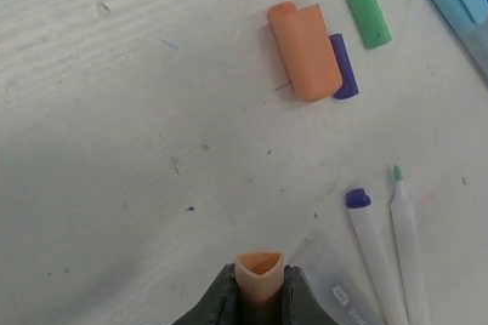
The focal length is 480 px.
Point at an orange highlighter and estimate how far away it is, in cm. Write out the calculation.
Position in the image: (300, 28)
Opposite edges: (290, 1), (322, 98)
Span in pixels = sqrt((322 - 290)^2 + (98 - 1)^2) = 102 px
Actual span: about 4.7 cm
Distance = focal length * actual span / span in pixels = 480 * 4.7 / 102 = 22.1 cm
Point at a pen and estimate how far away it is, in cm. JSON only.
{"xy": [389, 291], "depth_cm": 26.4}
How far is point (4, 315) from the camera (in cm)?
17.2
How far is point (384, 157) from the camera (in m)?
0.259
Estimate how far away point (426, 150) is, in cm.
27.6
